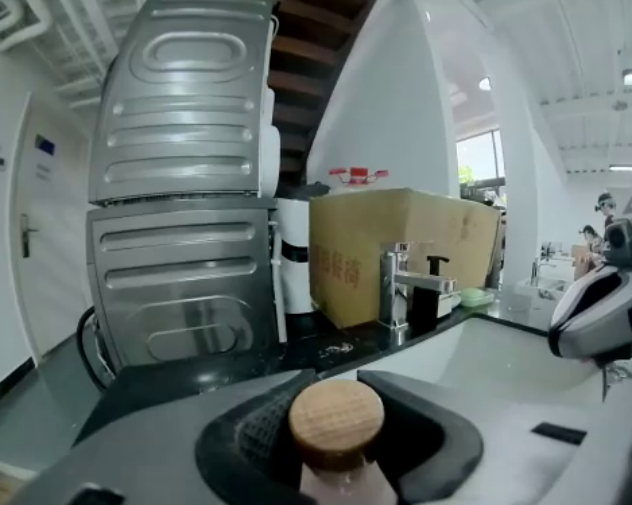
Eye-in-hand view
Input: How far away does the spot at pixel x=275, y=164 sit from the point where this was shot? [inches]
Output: ~24.3 in
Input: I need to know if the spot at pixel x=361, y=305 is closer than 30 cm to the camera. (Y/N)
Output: N
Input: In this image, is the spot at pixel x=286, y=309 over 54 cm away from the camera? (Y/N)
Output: Y
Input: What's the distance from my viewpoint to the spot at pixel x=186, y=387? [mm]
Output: ~212 mm
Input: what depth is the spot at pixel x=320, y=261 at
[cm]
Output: ~80.9 cm
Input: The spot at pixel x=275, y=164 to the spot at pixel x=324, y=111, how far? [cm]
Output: ~145.0 cm
